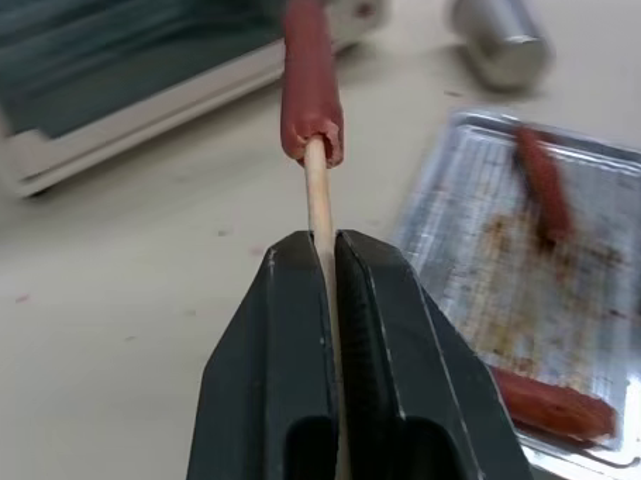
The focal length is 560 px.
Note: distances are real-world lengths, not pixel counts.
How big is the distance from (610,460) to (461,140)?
20.6cm

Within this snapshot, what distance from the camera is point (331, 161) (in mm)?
123

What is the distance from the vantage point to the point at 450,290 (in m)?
0.278

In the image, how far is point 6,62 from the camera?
271 mm

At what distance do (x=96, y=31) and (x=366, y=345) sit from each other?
11.34 inches

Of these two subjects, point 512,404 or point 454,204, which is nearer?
point 512,404

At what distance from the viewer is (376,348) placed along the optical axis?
0.067 metres

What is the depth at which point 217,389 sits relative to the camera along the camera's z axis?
0.064 meters

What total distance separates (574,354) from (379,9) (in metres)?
0.277

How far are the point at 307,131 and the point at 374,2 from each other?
31.9 centimetres

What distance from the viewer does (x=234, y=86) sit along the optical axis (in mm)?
366

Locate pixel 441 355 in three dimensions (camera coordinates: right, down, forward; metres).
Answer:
(0.014, 0.014, 0.068)

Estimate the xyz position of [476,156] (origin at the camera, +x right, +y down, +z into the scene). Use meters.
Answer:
(0.096, -0.052, 0.350)

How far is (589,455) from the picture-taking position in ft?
0.737

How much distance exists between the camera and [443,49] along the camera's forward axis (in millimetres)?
452

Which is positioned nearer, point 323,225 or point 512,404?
point 323,225
